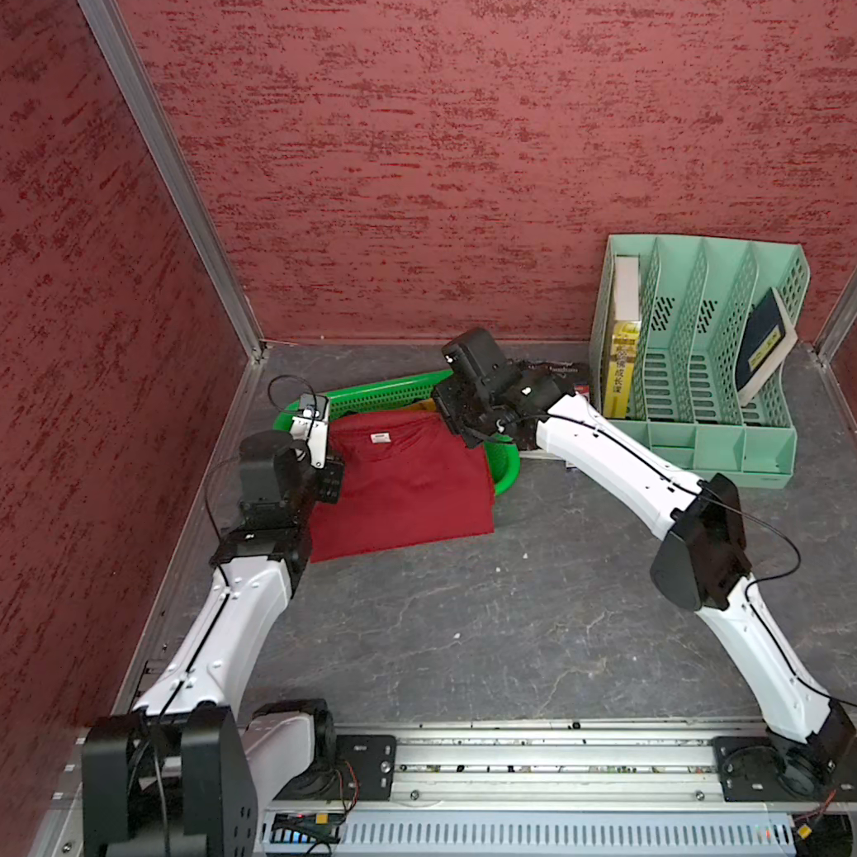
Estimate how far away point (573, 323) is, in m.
1.229
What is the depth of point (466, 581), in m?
0.916
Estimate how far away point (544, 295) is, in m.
1.178
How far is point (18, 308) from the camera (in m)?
0.675
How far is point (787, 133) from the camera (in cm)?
92.4
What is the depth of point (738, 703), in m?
0.811
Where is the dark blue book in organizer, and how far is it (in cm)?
(768, 335), 104.8 cm
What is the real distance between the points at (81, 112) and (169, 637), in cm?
72.8
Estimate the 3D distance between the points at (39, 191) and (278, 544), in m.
0.516
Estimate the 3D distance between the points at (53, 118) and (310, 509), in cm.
56.7
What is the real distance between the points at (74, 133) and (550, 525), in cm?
85.2
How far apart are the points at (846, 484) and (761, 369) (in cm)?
24.4
